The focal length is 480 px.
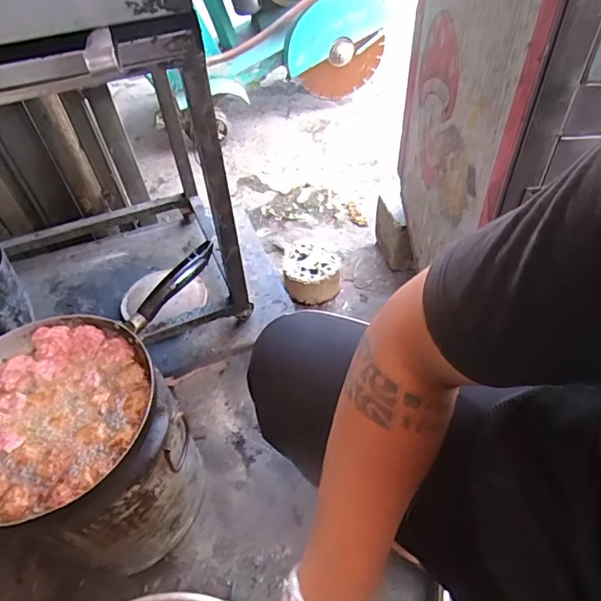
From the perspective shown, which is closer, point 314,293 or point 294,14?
point 314,293

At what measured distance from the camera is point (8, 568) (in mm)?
832

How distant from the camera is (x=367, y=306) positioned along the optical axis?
3.957 feet

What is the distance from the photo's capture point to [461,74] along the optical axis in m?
0.580

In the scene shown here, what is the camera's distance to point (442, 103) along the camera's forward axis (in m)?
0.678

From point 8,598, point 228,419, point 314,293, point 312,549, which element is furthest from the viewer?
point 314,293

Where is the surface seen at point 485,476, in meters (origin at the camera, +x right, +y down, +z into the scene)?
(0.141, 0.133, 0.367)

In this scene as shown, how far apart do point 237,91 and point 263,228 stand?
2.244ft

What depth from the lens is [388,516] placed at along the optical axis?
0.376m

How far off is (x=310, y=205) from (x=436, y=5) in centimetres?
83.8

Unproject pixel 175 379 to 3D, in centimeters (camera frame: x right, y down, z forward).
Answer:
(-25.1, 15.7, 97.6)

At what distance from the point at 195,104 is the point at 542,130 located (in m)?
0.433

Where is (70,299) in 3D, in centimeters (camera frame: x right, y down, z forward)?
(-52.0, -0.5, 109.2)

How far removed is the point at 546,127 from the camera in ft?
1.324

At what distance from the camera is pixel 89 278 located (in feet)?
3.779

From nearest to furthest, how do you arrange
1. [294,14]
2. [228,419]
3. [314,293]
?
1. [228,419]
2. [314,293]
3. [294,14]

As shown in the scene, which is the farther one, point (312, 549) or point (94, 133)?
point (94, 133)

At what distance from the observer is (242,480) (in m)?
0.928

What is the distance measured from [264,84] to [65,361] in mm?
1853

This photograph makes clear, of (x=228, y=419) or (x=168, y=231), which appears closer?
(x=228, y=419)

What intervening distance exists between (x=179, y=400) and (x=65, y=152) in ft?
1.967

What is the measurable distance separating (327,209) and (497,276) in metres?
1.295

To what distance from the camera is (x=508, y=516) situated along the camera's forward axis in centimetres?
35.1
